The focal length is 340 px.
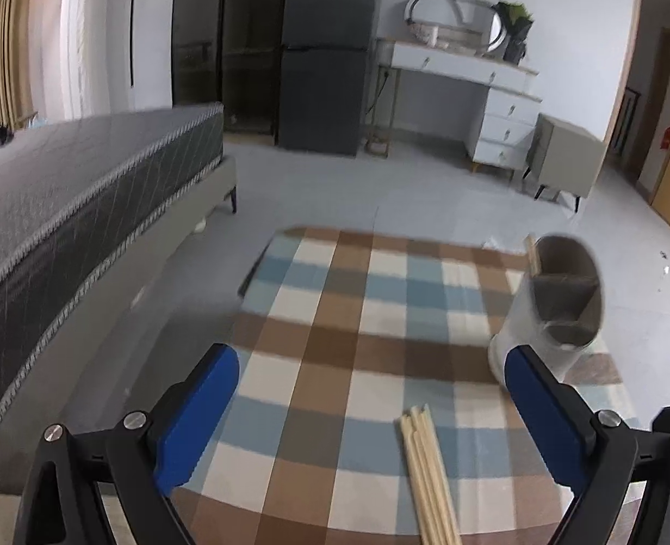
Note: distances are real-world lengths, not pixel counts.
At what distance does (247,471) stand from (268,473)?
0.069ft

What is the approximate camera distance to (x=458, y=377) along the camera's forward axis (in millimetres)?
383

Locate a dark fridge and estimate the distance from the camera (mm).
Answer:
(328,45), 1473 mm

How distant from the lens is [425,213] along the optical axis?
143.3 cm

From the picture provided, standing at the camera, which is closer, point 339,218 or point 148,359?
point 148,359

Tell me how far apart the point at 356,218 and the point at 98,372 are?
3.587 feet

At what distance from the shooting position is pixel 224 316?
0.905 meters

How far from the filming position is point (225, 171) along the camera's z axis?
1141 mm

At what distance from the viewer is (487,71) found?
4.739 ft

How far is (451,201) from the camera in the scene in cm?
154.9

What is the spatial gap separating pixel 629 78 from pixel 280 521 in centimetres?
487.7

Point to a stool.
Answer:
[567, 159]

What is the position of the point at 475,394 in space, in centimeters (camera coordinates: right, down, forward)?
(16.6, 15.0, 36.3)

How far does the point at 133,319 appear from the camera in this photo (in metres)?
0.851

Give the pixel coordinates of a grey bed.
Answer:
[72,214]

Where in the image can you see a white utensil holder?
[551, 312]

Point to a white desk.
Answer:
(480, 89)

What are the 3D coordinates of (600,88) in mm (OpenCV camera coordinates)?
(1880, -1328, 1577)

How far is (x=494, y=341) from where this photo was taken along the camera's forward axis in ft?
1.299

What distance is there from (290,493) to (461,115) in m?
2.408

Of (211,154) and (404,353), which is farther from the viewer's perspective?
(211,154)

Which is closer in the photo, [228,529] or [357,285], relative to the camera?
[228,529]

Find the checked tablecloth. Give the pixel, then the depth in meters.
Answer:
(349,366), 0.395 meters
